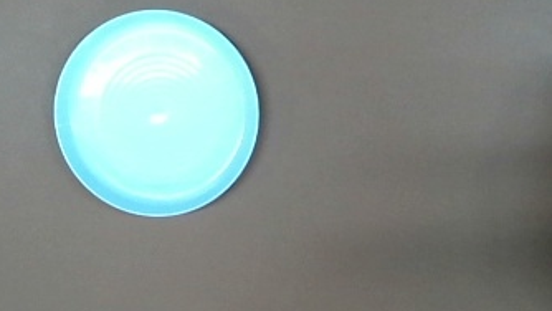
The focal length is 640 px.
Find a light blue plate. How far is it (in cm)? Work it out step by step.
Pixel: (154, 96)
Edge pixels: (157, 10), (157, 215)
Span in pixels = 215 - 10 = 205 px
Real span ~ 18.5 cm
Depth = focal length * real span / span in pixels = 640 * 18.5 / 205 = 57.8 cm
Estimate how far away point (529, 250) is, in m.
0.60
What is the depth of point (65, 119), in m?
0.59
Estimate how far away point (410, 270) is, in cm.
60.2
